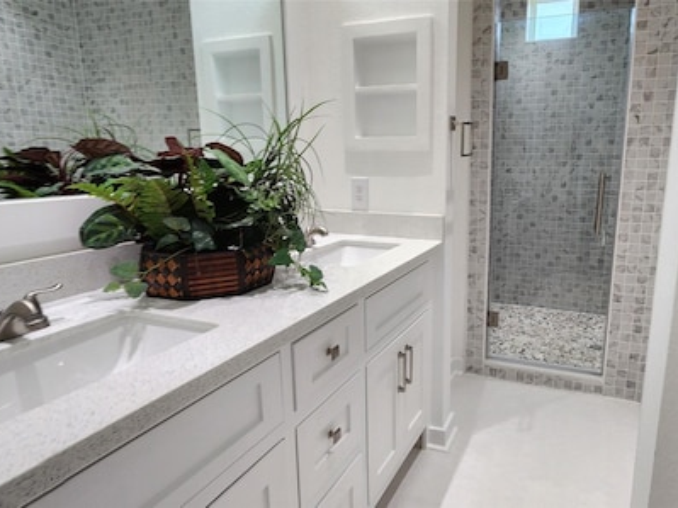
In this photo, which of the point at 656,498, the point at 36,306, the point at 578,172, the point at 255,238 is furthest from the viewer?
the point at 578,172

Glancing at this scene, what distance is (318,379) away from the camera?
1.07 meters

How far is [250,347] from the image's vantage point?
0.84 meters

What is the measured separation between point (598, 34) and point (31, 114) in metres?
2.93

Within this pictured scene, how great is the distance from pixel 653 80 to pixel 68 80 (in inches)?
80.9

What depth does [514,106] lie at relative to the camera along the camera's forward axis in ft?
9.65

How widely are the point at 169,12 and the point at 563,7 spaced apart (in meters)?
2.33

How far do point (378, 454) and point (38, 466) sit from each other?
3.40ft

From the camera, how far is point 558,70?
285 cm

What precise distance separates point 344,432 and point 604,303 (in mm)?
2548

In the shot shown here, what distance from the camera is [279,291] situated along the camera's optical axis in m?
1.17

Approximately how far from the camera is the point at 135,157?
1.28 meters

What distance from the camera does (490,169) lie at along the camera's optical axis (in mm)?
2272

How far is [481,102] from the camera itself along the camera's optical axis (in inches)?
87.1

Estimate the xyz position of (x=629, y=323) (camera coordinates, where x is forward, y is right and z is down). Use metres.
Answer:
(2.05, 1.38, 0.33)

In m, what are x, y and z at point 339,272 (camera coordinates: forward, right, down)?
(1.32, 0.01, 0.05)

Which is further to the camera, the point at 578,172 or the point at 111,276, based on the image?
the point at 578,172

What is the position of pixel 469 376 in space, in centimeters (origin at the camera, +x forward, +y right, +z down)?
(249, 73, 67)

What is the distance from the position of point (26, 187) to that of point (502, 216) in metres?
2.63

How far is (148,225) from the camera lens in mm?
1127

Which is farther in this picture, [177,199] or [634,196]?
[634,196]

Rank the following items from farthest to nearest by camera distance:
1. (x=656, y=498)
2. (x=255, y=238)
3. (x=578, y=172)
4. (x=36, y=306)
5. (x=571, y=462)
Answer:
1. (x=578, y=172)
2. (x=571, y=462)
3. (x=255, y=238)
4. (x=36, y=306)
5. (x=656, y=498)

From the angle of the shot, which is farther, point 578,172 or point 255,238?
point 578,172
